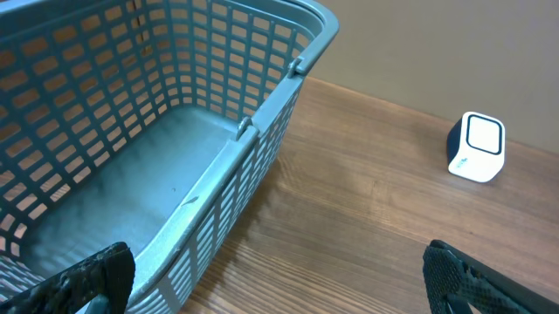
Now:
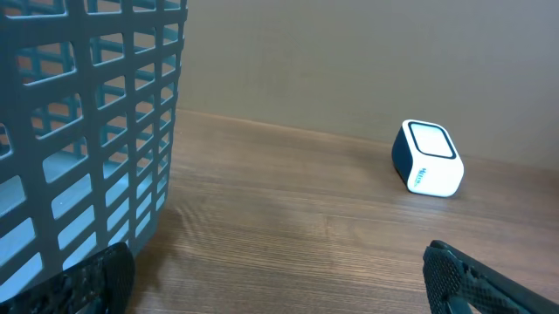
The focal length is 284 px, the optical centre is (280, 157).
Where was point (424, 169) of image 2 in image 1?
[466, 159]
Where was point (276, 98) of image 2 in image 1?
[360, 70]
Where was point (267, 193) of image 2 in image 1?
[337, 155]
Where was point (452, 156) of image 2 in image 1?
[497, 152]
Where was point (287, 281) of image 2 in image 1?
[339, 217]
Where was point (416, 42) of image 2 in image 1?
[504, 39]
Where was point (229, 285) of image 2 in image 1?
[305, 212]
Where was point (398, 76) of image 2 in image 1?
[477, 67]
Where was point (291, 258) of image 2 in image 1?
[344, 204]
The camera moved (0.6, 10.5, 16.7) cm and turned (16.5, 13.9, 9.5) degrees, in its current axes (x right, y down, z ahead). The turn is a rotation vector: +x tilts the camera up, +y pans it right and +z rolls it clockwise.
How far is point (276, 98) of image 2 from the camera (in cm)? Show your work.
Same point in image 1: (360, 70)
Lens distortion: small
With the camera's turn undone = (360, 70) rotated by (-16.5, -13.9, -9.5) degrees = (279, 150)
Disparity in y = 150 - 98 = 52 px
Pixels from centre = 150 - 157 = -7 px
Depth = (focal length * move down - pixels from centre * move ahead) / disparity = (284 * 10.5 - (-7) * 16.7) / 52 = (2982 - (-116.9)) / 52 = 3098.9 / 52 = 59.6 cm
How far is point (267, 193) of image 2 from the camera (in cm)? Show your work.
Same point in image 1: (337, 155)
Lens distortion: small
With the camera's turn undone = (337, 155) rotated by (-16.5, -13.9, -9.5) degrees = (274, 234)
Disparity in y = 234 - 193 = 41 px
Pixels from centre = 234 - 157 = 77 px
Depth = (focal length * move down - pixels from centre * move ahead) / disparity = (284 * 10.5 - 77 * 16.7) / 41 = (2982 - 1285.9) / 41 = 1696.1 / 41 = 41.4 cm
